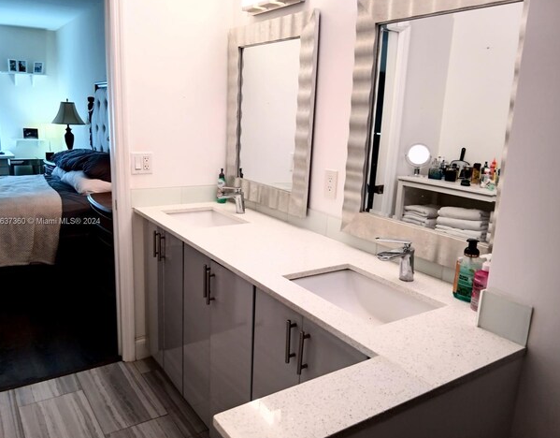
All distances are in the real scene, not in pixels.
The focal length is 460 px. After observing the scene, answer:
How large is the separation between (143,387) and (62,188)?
8.81 ft

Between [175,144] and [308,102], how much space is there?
83cm

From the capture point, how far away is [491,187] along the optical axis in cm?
144

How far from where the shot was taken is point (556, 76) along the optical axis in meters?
1.01

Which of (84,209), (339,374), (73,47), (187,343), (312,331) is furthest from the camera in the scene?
(73,47)

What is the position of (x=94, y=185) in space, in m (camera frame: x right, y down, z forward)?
(-1.64, -0.29, 4.13)

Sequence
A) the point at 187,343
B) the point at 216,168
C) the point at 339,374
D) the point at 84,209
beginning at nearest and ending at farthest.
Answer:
the point at 339,374, the point at 187,343, the point at 216,168, the point at 84,209

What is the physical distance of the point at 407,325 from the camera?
1.23 metres

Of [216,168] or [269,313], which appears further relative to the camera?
[216,168]

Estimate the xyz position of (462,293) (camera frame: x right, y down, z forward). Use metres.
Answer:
(0.56, 0.23, 1.41)

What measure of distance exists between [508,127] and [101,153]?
4.26m

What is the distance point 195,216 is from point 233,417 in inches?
71.5

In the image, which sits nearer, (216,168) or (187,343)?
(187,343)

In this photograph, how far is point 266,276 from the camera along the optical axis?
4.99 feet

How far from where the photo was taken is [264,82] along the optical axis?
2.45m

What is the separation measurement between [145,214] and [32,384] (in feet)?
3.33

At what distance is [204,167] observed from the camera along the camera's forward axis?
2676 millimetres

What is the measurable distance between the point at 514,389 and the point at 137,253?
1947mm

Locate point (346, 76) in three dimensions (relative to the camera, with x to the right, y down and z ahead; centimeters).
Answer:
(28, -60, 194)

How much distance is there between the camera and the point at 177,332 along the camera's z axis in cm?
224

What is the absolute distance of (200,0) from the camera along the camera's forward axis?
8.10 feet

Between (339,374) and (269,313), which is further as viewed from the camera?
(269,313)

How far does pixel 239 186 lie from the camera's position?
2648mm
